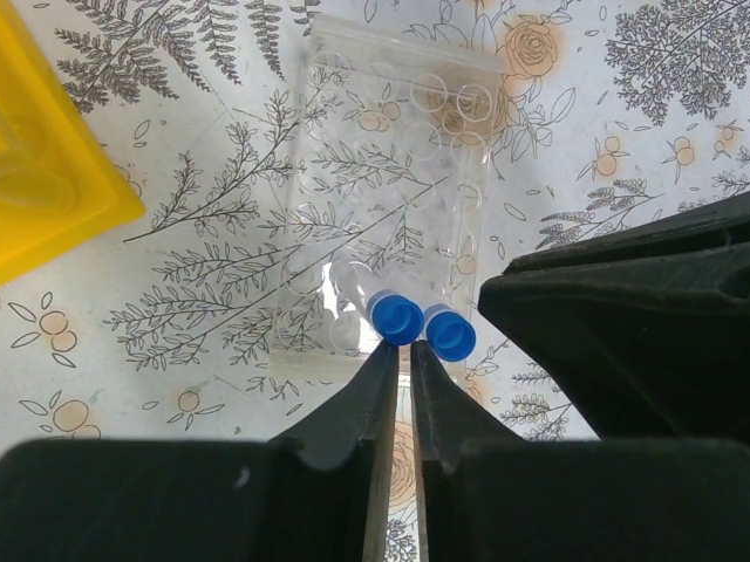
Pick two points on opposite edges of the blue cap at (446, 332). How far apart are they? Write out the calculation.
Actual size ≈ 1.5 cm
Endpoints: (431, 317), (468, 354)
Size in pixels = √((468 − 431)² + (354 − 317)²) = 52 px
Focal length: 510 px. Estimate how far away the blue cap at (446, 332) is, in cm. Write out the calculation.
Distance = focal length × actual size ÷ size in pixels = 510 × 1.5 ÷ 52 = 14.7 cm
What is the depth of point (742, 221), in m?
0.098
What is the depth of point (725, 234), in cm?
10.1
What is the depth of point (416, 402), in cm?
9.6
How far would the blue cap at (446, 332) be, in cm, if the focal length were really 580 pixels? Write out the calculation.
Distance = focal length × actual size ÷ size in pixels = 580 × 1.5 ÷ 52 = 16.7 cm
